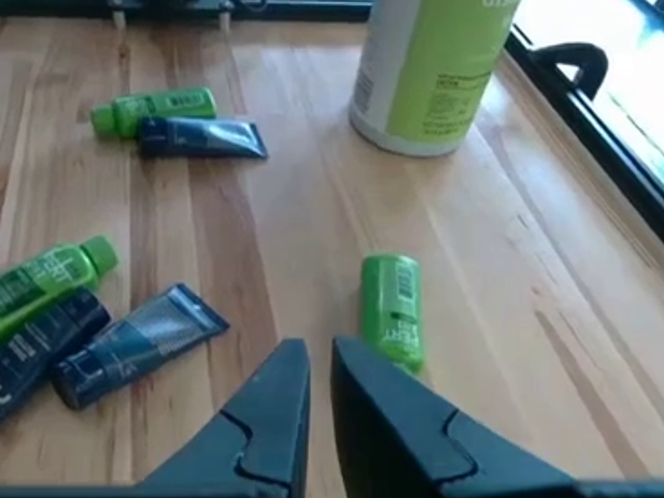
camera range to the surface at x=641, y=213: 50.4 cm.
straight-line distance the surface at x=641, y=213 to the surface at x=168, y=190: 38.2 cm.
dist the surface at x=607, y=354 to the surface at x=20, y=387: 35.6 cm.
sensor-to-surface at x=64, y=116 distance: 46.0 cm.
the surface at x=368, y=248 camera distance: 42.2 cm.
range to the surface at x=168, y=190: 42.4 cm.
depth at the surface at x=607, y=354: 39.5 cm.
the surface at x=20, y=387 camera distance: 28.7 cm.
